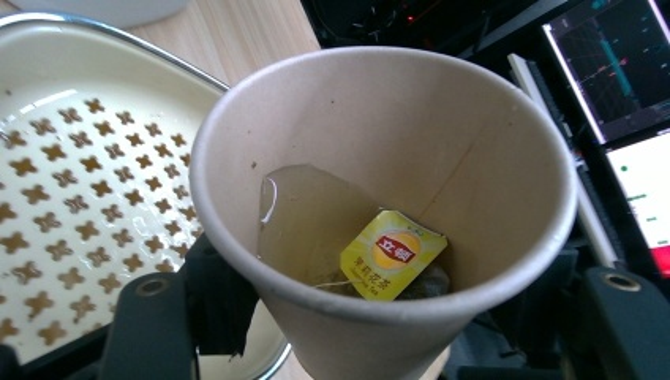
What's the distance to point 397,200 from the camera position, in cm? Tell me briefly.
In camera coordinates, point 397,200 has a depth of 13.2 cm.
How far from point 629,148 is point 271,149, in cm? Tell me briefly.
Taking depth into account, point 271,149 and point 629,148 are 195.3 cm apart.
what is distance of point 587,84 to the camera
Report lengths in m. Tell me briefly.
Seen from the camera, point 587,84 lies at a depth of 1.543 m.
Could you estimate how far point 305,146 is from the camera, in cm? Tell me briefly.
The camera sees point 305,146 at a depth of 10.7 cm.
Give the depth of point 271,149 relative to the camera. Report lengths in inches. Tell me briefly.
The range from the camera to point 271,149 is 3.7 in.
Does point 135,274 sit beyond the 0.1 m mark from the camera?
Yes.
